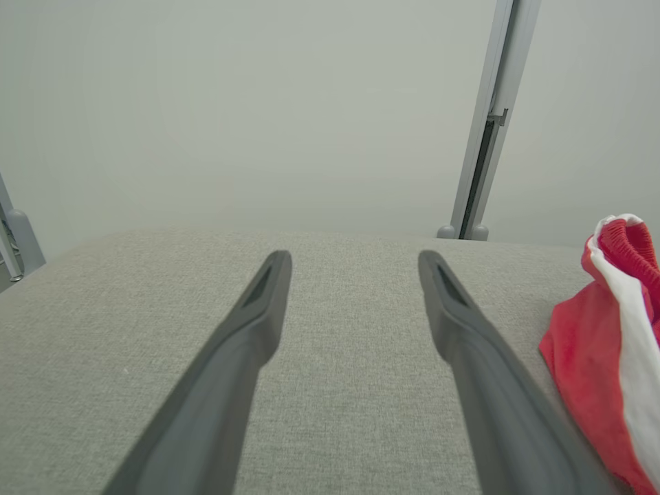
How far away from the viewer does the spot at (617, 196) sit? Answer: Approximately 71.1 cm.
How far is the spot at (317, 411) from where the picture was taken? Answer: Approximately 21.7 cm.
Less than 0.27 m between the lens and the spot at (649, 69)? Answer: No.
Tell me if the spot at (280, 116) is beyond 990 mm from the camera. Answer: No.
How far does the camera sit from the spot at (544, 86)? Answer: Approximately 61.7 cm.
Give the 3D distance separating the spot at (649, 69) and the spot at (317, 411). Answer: Approximately 86.8 cm.
